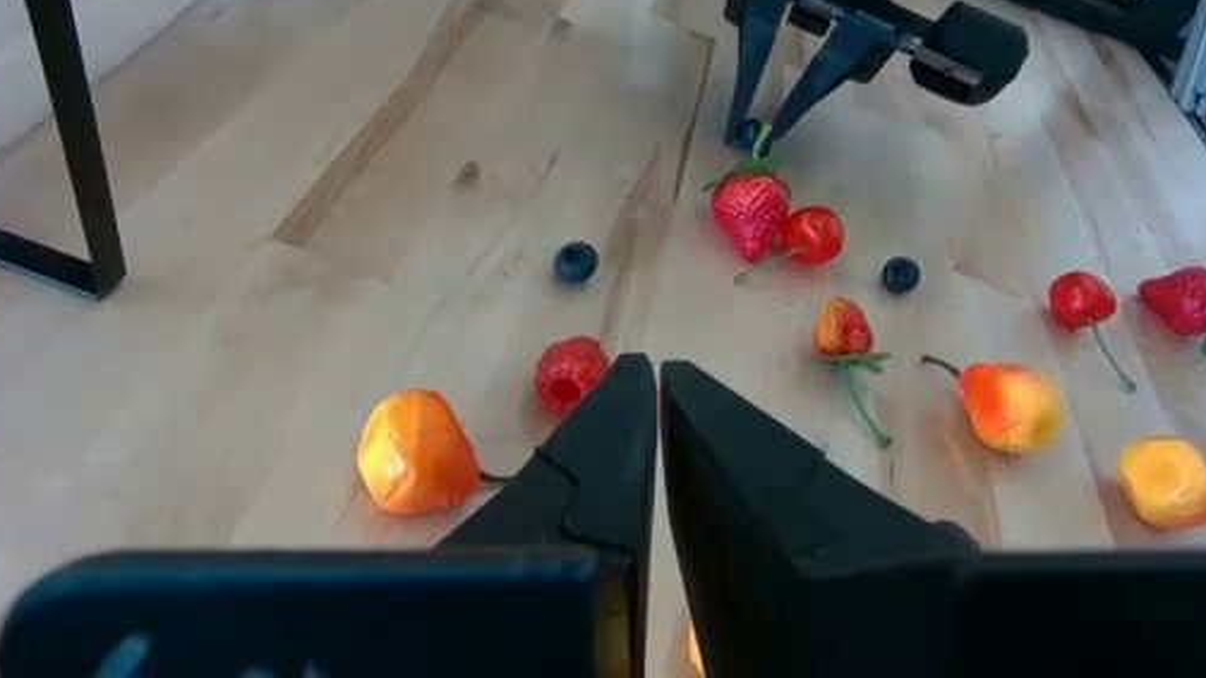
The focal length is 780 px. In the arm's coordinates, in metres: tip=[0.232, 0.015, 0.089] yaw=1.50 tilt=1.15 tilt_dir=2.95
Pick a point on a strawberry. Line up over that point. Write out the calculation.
Strawberry: pixel (1195, 298)
Where the gripper would land: (506, 666)
Gap right in the image ≈ 0.314 m
Gap up in the image ≈ 0.179 m
Image right, in the arm's axes = (cos(yaw), sin(yaw)) = (cos(1.50), sin(1.50)) = (0.071, 0.997)
Image up, in the arm's axes = (-sin(yaw), cos(yaw)) = (-0.997, 0.071)
Move = gap right × image right + gap up × image up = 0.314 × (0.071, 0.997) + 0.179 × (-0.997, 0.071) = (-0.156, 0.326) m
New position = tip + move = (0.232, 0.015) + (-0.156, 0.326) = (0.076, 0.341) m
Distance to move = √((-0.156)² + 0.326²) = 0.361 m
Lined up to begin with (within 0.02 m)? 0.361 ≥ 0.02, so no
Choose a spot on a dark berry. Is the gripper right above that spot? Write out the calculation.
Dark berry: pixel (576, 255)
Where the gripper would land: (506, 666)
Gap right in the image ≈ 0.015 m
Gap up in the image ≈ 0.143 m
Image right, in the arm's axes = (cos(yaw), sin(yaw)) = (cos(1.50), sin(1.50)) = (0.071, 0.997)
Image up, in the arm's axes = (-sin(yaw), cos(yaw)) = (-0.997, 0.071)
Move = gap right × image right + gap up × image up = 0.015 × (0.071, 0.997) + 0.143 × (-0.997, 0.071) = (-0.142, 0.025) m
New position = tip + move = (0.232, 0.015) + (-0.142, 0.025) = (0.090, 0.040) m
Distance to move = √((-0.142)² + 0.025²) = 0.144 m
Lined up (within 0.02 m)? 0.144 ≥ 0.02, so no
